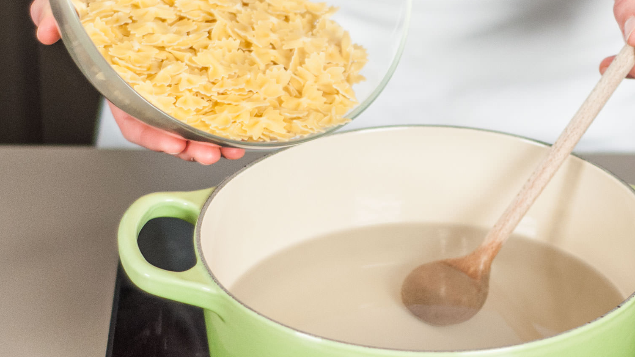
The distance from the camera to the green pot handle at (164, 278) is 62 centimeters.
